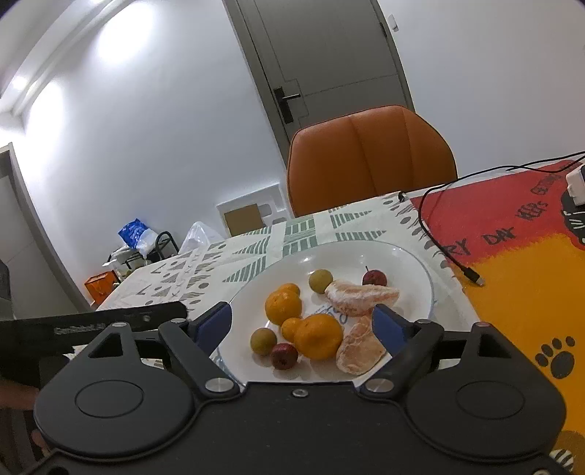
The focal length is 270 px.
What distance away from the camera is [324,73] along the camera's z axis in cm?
139.5

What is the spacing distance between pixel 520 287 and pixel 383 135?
2.008ft

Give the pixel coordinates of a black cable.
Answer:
(468,273)

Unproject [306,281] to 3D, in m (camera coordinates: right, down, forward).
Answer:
(0.007, 0.047, 0.320)

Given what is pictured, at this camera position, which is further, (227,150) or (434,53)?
(227,150)

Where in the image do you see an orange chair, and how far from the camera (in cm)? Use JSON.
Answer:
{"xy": [369, 157], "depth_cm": 74.0}

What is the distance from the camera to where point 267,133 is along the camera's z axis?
158.3 cm

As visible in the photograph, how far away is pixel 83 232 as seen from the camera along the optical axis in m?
1.925

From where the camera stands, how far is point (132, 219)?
1.869 metres

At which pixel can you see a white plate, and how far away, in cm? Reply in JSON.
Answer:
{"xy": [413, 270], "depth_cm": 24.2}

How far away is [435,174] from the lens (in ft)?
2.198

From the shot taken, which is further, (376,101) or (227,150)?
(227,150)

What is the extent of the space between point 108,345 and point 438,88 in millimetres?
1438

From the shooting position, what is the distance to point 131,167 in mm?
1683

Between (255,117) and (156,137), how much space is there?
2.363 ft

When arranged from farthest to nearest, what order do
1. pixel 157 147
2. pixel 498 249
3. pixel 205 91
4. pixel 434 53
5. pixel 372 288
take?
pixel 157 147 > pixel 205 91 > pixel 434 53 > pixel 498 249 > pixel 372 288

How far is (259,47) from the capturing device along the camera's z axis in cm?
133.2

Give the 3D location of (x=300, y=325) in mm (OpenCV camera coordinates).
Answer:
(0, 72, 227)

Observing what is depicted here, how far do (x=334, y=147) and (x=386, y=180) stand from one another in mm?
175

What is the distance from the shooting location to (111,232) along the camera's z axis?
1.917 m
